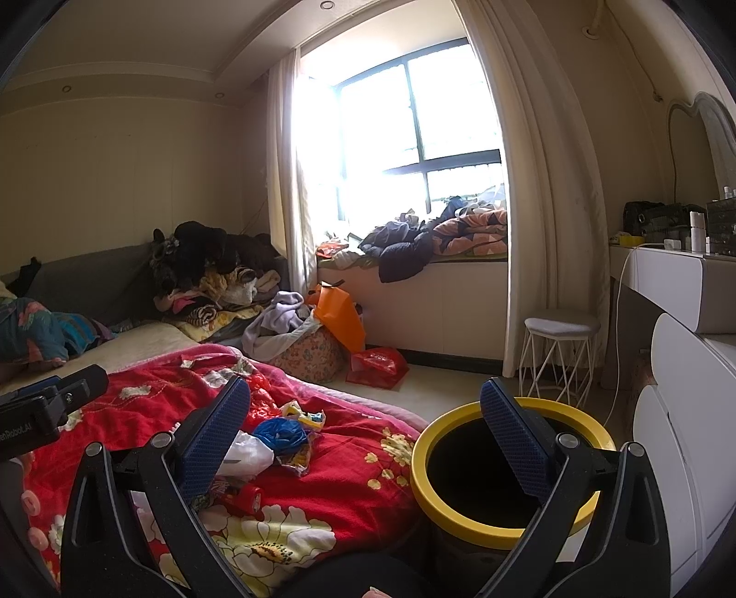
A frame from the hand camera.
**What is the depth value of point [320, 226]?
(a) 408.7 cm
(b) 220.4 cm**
(b)

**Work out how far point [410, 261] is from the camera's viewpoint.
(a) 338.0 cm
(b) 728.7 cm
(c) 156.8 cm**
(c)

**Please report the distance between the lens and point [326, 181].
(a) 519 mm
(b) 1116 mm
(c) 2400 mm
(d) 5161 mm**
(c)

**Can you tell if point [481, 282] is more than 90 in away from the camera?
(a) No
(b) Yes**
(a)

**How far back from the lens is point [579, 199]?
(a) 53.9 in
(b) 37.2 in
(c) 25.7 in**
(b)

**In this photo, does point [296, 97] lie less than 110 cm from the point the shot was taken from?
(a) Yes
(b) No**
(b)

